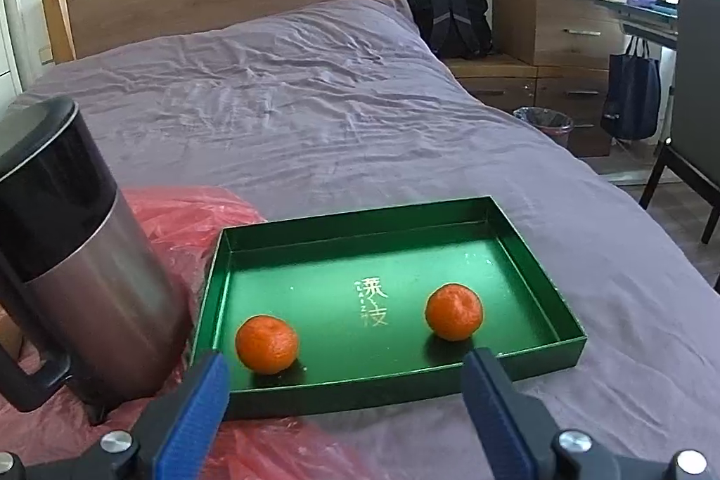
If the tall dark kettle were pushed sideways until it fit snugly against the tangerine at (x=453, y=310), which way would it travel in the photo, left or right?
Right
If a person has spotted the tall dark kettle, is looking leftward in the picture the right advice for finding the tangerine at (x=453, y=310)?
No
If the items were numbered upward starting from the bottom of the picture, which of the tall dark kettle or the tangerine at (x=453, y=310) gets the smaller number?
The tangerine
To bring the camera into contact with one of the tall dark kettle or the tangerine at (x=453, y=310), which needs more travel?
The tangerine
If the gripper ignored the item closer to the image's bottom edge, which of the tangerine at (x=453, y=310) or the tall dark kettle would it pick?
The tall dark kettle
